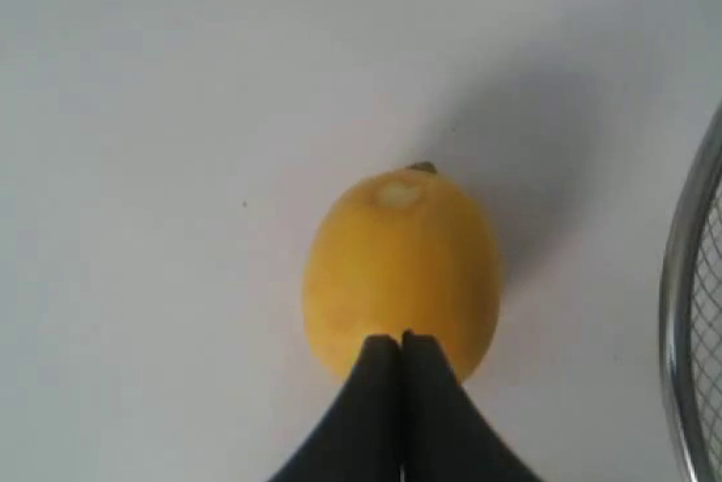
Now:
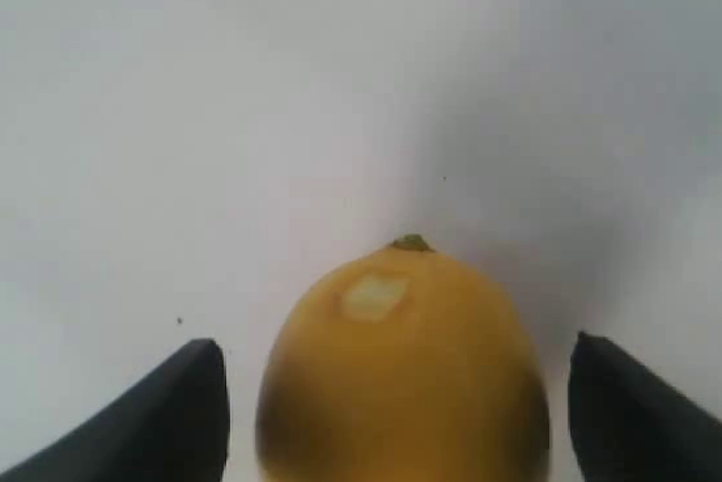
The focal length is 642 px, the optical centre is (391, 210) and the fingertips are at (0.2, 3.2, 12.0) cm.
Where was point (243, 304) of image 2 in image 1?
[282, 197]
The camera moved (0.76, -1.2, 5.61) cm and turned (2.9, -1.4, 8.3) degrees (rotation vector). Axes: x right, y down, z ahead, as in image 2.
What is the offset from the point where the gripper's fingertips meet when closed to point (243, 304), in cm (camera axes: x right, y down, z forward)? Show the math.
Same point in image 1: (282, 197)
Lens distortion: small
Corrected for the turn = (282, 197) rotated by (-2.9, 1.4, -8.3) degrees = (300, 244)
Disparity in y = 244 - 304 = -60 px
Pixels from centre = 244 - 210 = 34 px
Depth = (focal length * move down - pixels from centre * move ahead) / disparity = (642 * (-1.2) - 34 * 5.61) / (-60) = (-770.4 - 190.74) / (-60) = -961.14 / (-60) = 16.0 cm
Right of the camera = (x - centre x) * depth / focal length = (243 - 391) * 16.0 / 642 = -3.7 cm
Down from the camera = (y - centre y) * depth / focal length = (304 - 210) * 16.0 / 642 = 2.3 cm
From the fingertips = (right, down, depth) - fingertips = (-3.7, 2.3, 16.0) - (0.2, 3.2, 12.0) = (-3.9, -0.9, 4.0) cm
Between the fingers? no
